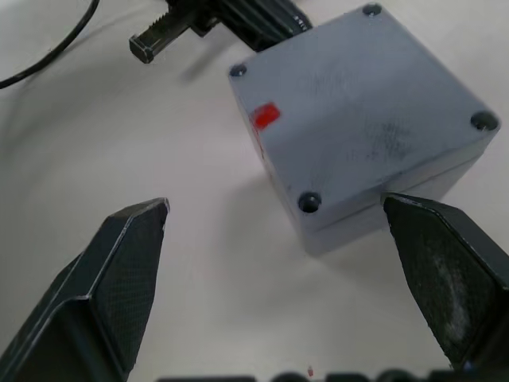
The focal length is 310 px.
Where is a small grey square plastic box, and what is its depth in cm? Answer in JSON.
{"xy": [354, 113], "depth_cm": 10.8}
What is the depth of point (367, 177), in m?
0.098
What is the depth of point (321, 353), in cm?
12.2
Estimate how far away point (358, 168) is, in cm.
10.0
